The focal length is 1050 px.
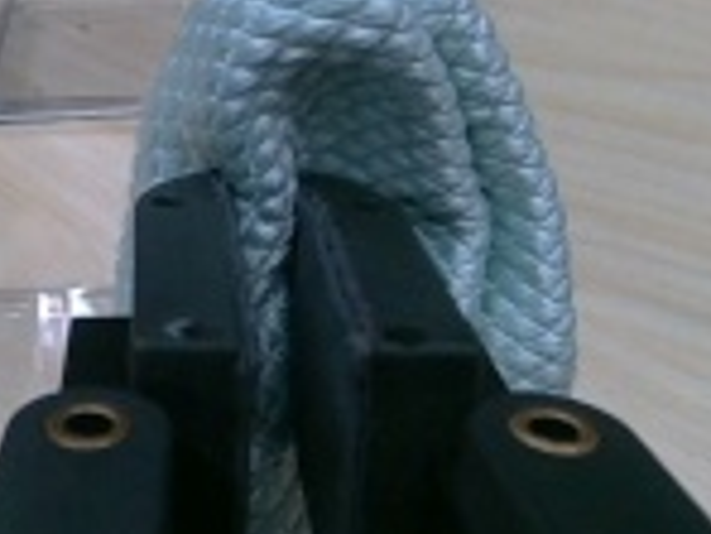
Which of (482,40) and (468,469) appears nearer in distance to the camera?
(468,469)

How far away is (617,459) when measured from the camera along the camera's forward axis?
0.229ft

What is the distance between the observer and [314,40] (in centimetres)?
9.4

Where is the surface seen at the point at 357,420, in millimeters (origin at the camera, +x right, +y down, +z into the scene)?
(0, 11, 76)

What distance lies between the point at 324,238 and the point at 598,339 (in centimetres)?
12.1

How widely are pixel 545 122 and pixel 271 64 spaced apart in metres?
0.157

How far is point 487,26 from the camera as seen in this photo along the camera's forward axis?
102mm

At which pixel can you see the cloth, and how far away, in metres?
[386, 89], 0.098 metres

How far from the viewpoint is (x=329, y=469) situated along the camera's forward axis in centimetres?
8.2

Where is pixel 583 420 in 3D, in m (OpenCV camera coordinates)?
(0.014, 0.010, 0.074)

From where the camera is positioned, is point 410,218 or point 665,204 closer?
point 410,218

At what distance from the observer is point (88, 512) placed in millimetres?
60

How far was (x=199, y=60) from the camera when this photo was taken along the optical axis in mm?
96

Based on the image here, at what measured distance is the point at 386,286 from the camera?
0.272ft

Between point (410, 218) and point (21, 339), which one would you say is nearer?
point (410, 218)

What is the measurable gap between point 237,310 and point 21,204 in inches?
6.16

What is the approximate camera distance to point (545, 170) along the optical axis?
10.8cm

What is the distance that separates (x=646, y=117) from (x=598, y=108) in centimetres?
1.0
